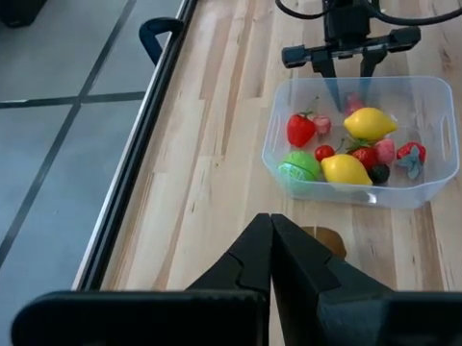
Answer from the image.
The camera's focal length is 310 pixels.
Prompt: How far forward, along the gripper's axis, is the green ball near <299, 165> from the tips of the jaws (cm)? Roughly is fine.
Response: 27cm or so.

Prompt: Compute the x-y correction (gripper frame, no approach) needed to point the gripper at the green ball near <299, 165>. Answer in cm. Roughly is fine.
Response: It's 5cm to the right and 7cm down in the gripper's frame.

